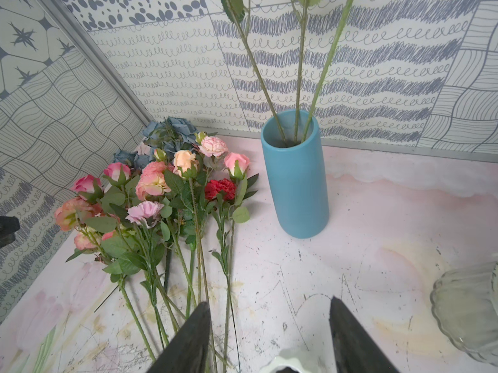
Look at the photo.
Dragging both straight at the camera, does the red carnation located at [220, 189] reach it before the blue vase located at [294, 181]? No
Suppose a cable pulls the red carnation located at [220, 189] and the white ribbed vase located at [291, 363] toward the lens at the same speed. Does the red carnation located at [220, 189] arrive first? No
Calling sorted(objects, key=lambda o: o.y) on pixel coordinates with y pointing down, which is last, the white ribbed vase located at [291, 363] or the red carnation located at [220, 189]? The white ribbed vase
